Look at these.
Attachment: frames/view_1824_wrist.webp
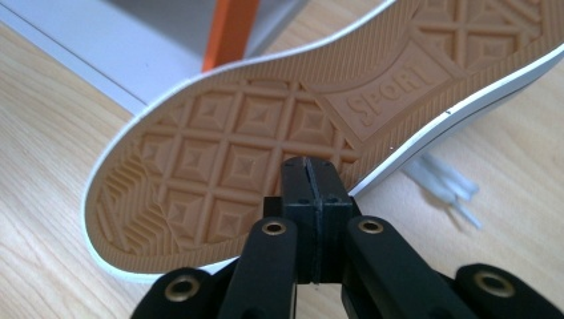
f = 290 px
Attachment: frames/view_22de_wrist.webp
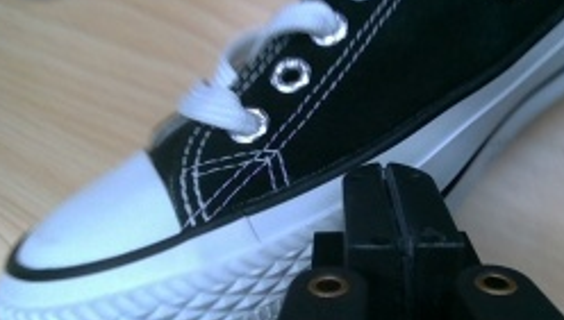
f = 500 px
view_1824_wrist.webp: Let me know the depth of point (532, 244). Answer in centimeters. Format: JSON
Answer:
{"result_cm": 17.0}
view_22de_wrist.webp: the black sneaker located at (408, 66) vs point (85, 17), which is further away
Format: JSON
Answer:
{"result": "point (85, 17)"}
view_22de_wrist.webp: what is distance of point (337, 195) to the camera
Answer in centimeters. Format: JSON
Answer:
{"result_cm": 12.0}
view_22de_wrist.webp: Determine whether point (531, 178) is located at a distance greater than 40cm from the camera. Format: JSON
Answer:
{"result": false}
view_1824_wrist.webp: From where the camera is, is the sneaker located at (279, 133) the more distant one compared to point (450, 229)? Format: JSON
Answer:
{"result": false}
